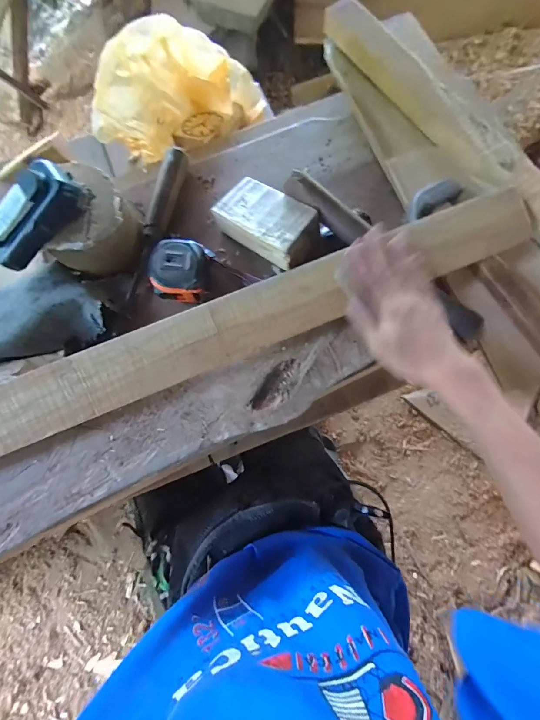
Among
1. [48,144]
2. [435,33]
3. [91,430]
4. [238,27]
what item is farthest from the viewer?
[435,33]

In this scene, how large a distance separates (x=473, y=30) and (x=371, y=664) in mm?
2325

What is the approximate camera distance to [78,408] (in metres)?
0.314

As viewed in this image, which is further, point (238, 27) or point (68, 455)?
point (238, 27)

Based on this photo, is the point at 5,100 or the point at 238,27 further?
the point at 5,100

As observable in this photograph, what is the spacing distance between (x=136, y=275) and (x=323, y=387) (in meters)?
0.250

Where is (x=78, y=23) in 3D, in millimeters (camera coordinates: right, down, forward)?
(-1090, -1913, 1881)

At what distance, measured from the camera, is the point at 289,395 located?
341 mm

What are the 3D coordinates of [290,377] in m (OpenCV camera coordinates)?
(0.021, 0.018, 0.351)

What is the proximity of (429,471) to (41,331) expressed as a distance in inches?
43.24

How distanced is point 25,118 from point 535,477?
249.8 centimetres

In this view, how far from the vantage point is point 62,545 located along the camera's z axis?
41.46 inches

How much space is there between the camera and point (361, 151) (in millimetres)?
436

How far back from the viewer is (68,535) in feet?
3.467

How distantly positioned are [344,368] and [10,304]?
0.350 m

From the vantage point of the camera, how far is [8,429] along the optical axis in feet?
1.009

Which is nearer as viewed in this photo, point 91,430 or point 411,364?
point 411,364

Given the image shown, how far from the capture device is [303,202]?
0.351 meters

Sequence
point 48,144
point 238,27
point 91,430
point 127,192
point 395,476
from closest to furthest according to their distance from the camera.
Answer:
point 91,430, point 127,192, point 48,144, point 395,476, point 238,27

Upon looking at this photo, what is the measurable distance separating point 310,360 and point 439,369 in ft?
0.397

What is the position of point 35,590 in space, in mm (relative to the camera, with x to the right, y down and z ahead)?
(-734, 722, 1036)

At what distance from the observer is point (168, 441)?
0.329 meters

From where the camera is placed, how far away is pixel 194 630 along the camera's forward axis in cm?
28.6
